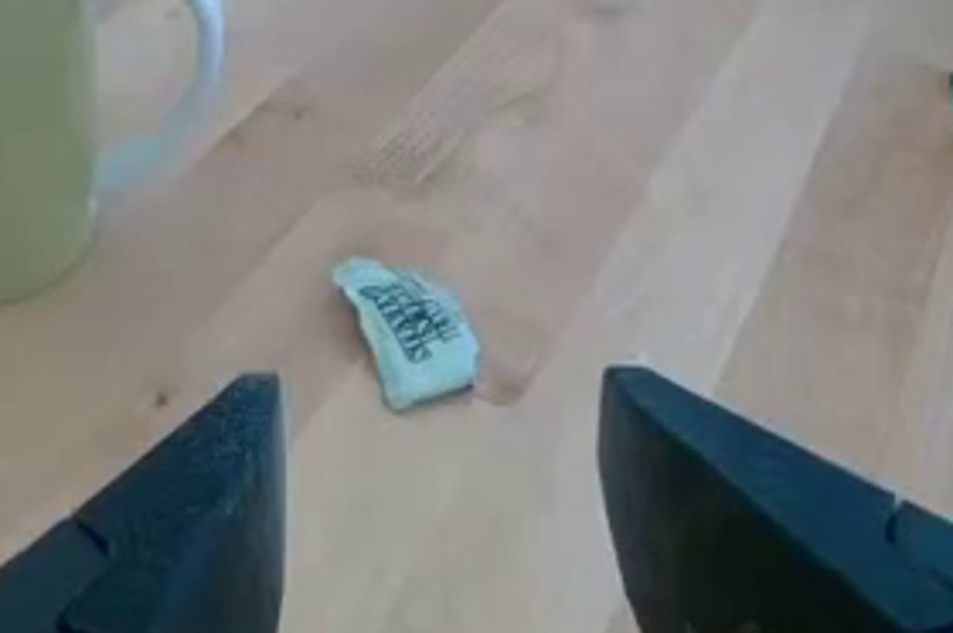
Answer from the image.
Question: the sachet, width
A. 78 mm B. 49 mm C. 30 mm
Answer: C. 30 mm

